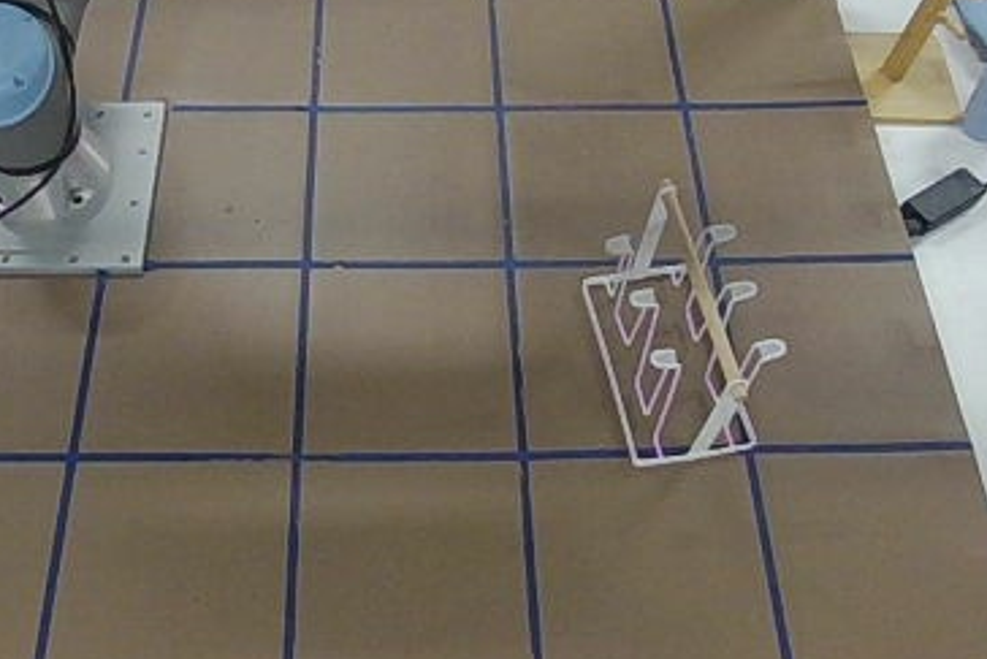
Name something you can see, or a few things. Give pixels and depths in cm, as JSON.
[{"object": "white wire cup rack", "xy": [662, 310], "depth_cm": 114.5}, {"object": "black power adapter", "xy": [939, 202], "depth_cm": 128.4}, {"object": "wooden mug tree stand", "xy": [909, 71], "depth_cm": 139.1}]
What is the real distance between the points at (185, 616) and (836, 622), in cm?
63.9
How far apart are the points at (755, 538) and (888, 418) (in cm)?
21.2
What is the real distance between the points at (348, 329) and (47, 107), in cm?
40.4
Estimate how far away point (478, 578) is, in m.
0.999
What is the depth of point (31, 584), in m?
0.999
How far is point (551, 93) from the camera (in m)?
1.304
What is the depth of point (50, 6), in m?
1.080
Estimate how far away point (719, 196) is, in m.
1.221
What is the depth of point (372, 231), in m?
1.204
